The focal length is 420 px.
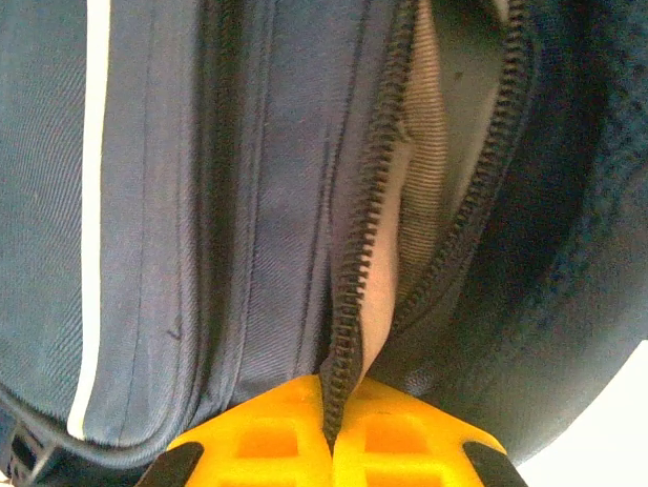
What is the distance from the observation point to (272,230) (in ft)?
0.30

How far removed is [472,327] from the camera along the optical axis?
0.282 feet

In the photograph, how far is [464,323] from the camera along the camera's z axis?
87 mm

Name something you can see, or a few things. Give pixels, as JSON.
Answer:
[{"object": "zipper", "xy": [350, 303]}]

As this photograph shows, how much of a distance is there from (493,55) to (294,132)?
3.8 centimetres

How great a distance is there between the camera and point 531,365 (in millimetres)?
80

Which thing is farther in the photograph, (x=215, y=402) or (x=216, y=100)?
(x=215, y=402)

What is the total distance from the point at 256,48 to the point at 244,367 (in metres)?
0.07

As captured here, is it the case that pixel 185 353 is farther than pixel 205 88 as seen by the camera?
Yes

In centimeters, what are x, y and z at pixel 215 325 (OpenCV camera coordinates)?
(-2.7, 2.0, 10.2)

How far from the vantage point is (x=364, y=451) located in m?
0.06

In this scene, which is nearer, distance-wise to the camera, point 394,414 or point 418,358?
point 394,414

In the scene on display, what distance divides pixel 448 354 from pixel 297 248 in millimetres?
39

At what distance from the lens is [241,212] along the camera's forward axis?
0.302 feet

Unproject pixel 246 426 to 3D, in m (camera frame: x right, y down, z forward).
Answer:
(-0.013, 0.031, 0.069)

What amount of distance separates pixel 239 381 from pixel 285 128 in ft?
0.21

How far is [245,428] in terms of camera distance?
0.226ft

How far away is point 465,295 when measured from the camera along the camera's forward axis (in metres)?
0.09
